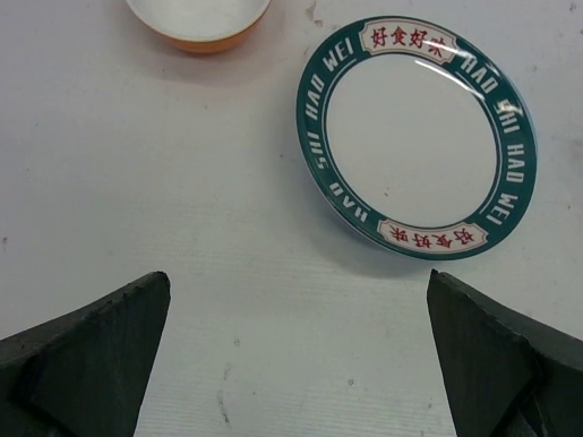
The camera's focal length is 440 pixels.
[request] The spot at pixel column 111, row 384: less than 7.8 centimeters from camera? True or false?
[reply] False.
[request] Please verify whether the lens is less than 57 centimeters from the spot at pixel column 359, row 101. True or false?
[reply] True.
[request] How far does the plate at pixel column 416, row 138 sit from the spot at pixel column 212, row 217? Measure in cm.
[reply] 17.9 centimeters.
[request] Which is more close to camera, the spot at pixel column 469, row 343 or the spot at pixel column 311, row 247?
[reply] The spot at pixel column 469, row 343.
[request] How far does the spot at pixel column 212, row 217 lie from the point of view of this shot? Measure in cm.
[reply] 35.6 centimeters.
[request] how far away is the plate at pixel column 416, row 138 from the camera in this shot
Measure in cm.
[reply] 36.2 centimeters.
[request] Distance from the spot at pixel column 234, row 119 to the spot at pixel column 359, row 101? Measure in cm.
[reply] 10.5 centimeters.
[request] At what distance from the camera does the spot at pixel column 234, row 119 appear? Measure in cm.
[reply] 37.6 centimeters.
